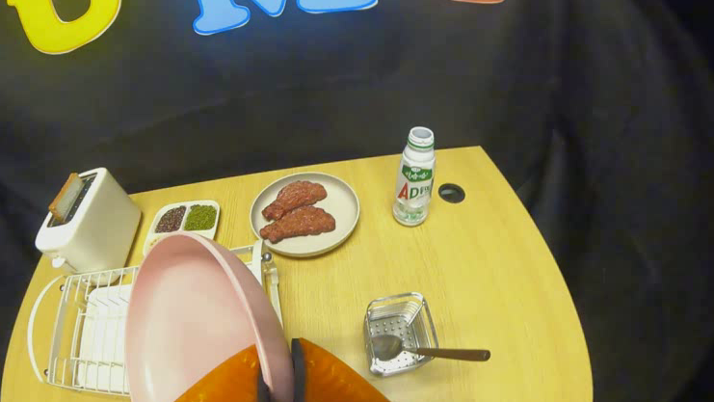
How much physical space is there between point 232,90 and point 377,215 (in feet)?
1.354

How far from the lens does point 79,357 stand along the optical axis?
322mm

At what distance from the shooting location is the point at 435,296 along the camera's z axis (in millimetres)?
458

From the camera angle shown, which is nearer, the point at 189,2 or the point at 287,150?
the point at 189,2

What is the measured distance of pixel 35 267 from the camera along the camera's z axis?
2.070 ft

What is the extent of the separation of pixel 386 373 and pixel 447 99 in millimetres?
625

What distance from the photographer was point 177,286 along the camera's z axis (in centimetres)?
20.0

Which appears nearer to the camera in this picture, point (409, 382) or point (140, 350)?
point (140, 350)

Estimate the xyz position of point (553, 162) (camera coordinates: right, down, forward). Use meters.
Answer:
(0.586, -0.134, 0.791)

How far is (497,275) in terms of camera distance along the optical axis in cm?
48.0

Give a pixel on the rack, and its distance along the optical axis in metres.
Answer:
[74, 341], 0.342 metres

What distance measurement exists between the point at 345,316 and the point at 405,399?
0.551 feet

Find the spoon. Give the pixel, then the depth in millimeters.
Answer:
(420, 353), 325 millimeters

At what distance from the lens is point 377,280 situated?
48.7 cm

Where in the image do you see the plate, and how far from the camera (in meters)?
(191, 322), 0.187 meters

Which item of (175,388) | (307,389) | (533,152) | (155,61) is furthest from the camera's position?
(533,152)

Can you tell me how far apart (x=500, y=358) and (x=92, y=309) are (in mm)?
705

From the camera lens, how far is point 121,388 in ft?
0.969

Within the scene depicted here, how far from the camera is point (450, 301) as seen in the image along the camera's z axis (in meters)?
0.448

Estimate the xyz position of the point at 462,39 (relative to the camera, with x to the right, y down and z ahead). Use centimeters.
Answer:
(24.3, -38.5, 55.7)
